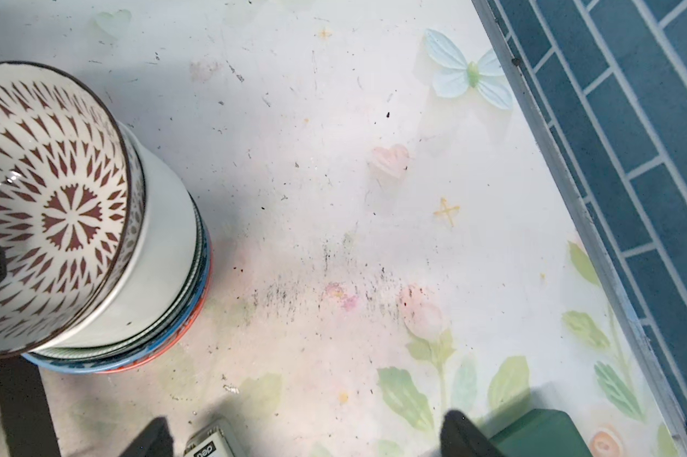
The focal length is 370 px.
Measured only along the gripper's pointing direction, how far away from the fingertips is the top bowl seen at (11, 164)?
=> 122 mm
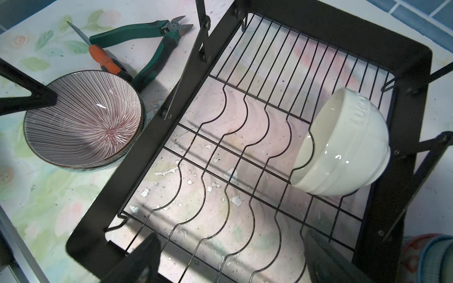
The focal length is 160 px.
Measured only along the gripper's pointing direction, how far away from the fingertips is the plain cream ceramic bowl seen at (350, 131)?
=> 61 mm
